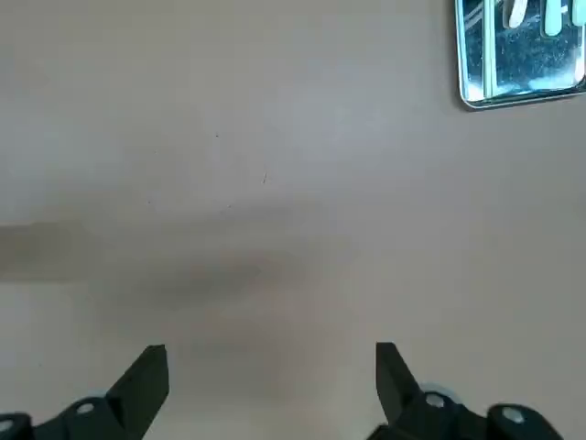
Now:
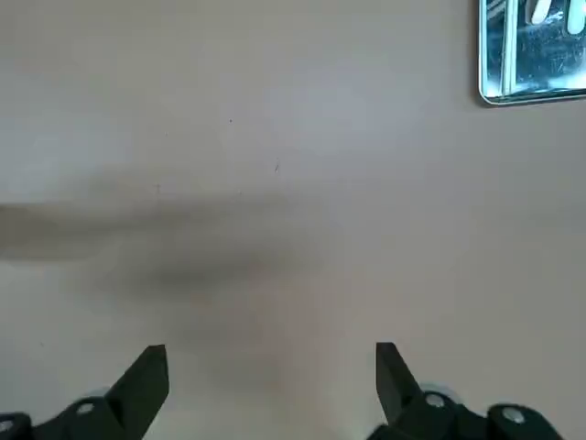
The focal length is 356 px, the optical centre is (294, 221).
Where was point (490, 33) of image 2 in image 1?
[469, 37]
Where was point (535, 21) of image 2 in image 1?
[512, 24]
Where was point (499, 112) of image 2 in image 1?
[482, 115]
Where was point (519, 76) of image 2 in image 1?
[500, 79]
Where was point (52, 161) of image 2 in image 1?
[47, 180]
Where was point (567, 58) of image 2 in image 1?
[547, 59]
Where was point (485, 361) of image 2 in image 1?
[482, 363]
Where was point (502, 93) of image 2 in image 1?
[484, 97]
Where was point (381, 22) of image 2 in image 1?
[361, 32]
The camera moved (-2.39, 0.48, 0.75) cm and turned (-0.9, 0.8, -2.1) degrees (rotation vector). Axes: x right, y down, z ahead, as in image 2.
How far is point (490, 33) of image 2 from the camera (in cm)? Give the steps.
In image 1: (469, 37)
Lens distortion: small
With the camera's turn undone = (469, 37) rotated by (0.9, -0.8, 2.1) degrees = (471, 38)
Disparity in x = 471 - 490 = -19 px
Pixels from centre = 471 - 294 = 177 px
Depth = (focal length × move right - pixels from centre × move ahead) / disparity = (356 × (-2.39) - 177 × 0.75) / (-19) = (-850.84 - 132.75) / (-19) = -983.59 / (-19) = 51.8 cm
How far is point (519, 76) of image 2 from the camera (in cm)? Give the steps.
In image 1: (500, 79)
Lens distortion: small
With the camera's turn undone = (500, 79) rotated by (0.9, -0.8, 2.1) degrees = (500, 81)
Disparity in x = 500 - 519 = -19 px
Pixels from centre = 500 - 294 = 206 px
Depth = (focal length × move right - pixels from centre × move ahead) / disparity = (356 × (-2.39) - 206 × 0.75) / (-19) = (-850.84 - 154.5) / (-19) = -1005.34 / (-19) = 52.9 cm
